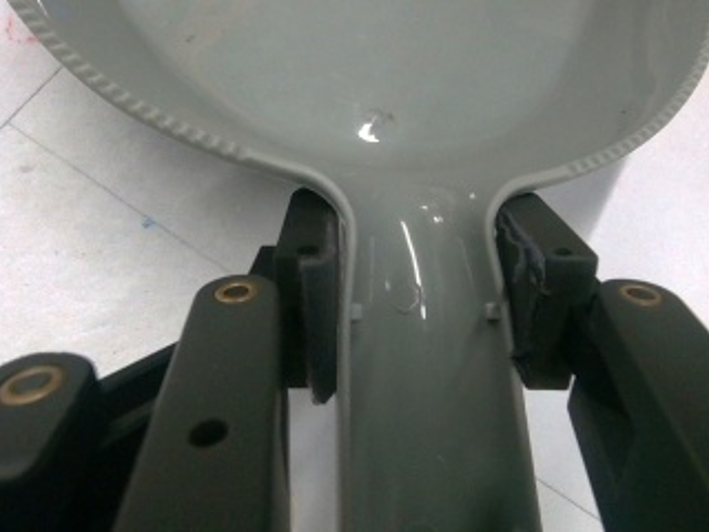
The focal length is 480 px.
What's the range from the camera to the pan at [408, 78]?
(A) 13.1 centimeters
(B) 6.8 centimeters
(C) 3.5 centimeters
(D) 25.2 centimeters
(A)

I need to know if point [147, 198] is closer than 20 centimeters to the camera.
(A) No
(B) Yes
(B)

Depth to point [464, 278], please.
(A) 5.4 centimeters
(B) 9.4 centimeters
(B)

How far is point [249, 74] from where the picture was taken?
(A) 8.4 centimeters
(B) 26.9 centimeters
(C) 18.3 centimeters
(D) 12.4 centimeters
(D)

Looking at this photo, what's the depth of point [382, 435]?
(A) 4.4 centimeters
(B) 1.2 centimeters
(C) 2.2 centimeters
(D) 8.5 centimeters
(D)

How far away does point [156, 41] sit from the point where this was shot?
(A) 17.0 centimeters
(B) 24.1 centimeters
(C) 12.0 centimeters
(C)

